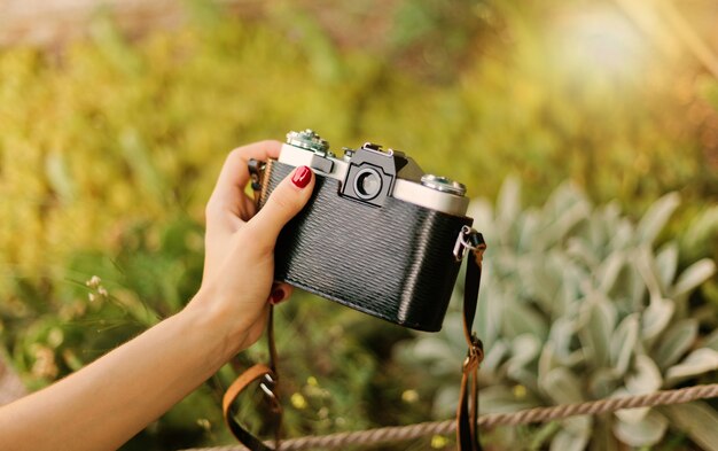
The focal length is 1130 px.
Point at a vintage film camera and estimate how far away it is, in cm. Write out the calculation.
Pixel: (369, 231)
Opposite edges: (250, 162), (452, 288)
Apparent span = √((452 - 250)² + (288 - 162)²) = 238 px
Real span ≈ 14.2 cm
Depth = focal length · real span / apparent span = 1130 · 14.2 / 238 = 67.4 cm
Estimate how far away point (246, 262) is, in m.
0.668
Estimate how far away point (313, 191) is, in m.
0.681
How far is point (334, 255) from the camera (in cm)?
68.0
